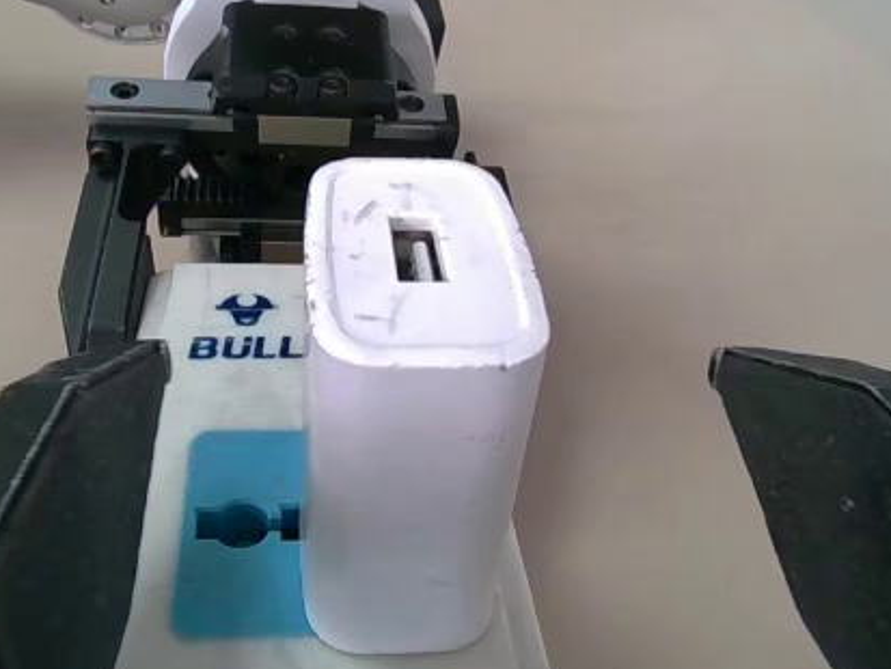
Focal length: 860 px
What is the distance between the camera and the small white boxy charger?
About 3.7 inches.
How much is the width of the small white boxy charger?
About 0.9 inches.
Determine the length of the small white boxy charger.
About 2.4 inches.
